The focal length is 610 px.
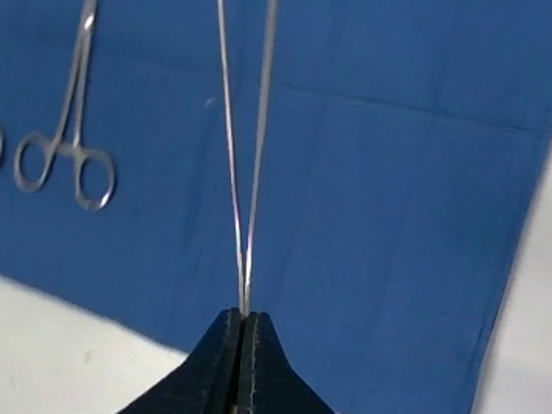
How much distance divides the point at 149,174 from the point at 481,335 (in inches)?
6.53

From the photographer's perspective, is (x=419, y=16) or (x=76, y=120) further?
(x=76, y=120)

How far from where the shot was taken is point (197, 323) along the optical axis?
0.284 m

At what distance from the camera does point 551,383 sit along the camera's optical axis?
8.88 inches

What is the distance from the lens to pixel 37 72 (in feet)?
1.050

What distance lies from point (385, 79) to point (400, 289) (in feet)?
0.277

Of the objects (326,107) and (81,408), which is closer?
(326,107)

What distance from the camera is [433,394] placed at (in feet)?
0.790

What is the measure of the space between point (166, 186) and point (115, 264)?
0.049 meters

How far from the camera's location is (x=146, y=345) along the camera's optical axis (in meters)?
0.297

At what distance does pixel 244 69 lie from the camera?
0.899 feet

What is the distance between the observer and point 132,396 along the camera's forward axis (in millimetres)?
301

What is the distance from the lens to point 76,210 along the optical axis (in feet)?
1.021

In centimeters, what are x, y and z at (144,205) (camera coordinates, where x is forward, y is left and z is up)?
(29.5, 6.3, 0.0)

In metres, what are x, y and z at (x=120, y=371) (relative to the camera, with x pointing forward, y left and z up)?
(0.304, 0.079, -0.084)

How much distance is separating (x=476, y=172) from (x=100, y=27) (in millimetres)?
193

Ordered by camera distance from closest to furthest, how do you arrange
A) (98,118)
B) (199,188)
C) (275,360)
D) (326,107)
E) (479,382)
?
(275,360) → (479,382) → (326,107) → (199,188) → (98,118)

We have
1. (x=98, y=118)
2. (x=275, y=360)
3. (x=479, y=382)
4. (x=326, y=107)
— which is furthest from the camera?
(x=98, y=118)

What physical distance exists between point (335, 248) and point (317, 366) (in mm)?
52

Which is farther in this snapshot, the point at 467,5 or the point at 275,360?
the point at 467,5

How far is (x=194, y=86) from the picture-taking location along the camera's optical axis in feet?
0.931

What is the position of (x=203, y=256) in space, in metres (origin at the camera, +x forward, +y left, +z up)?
(0.282, 0.033, -0.023)

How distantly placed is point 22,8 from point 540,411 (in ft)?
1.022
